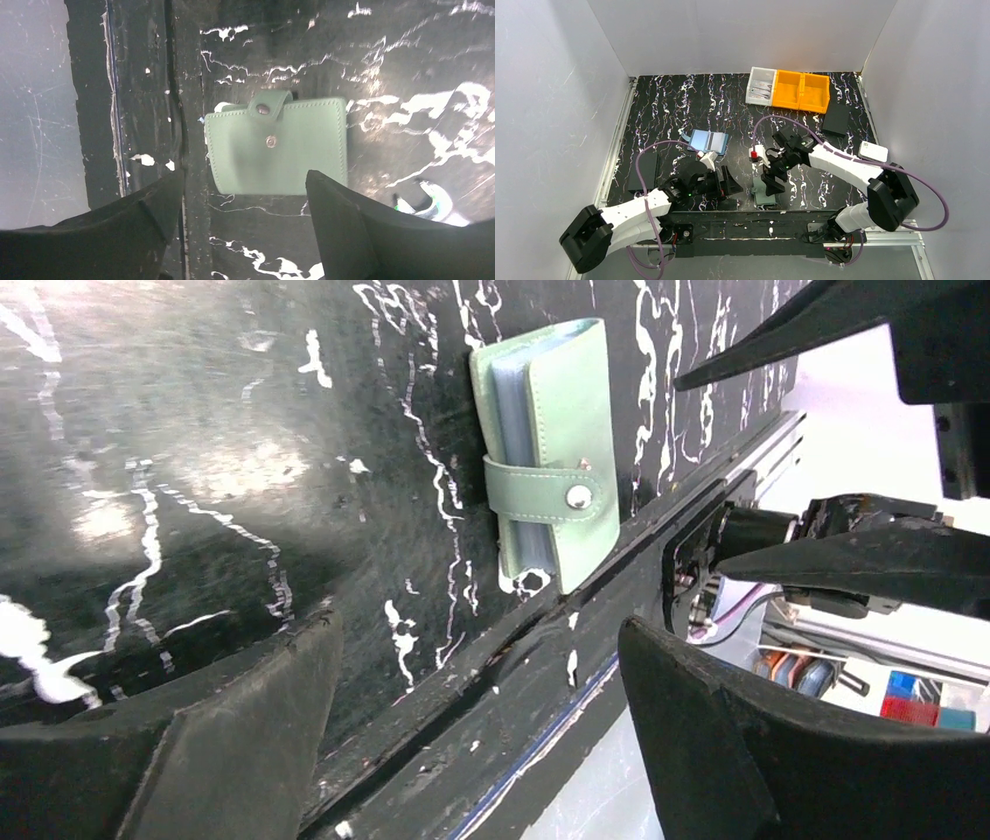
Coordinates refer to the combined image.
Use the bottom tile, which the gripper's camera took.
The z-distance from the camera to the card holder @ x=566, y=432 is 20.3 centimetres.
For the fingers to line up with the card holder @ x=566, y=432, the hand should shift 3.5 centimetres right.
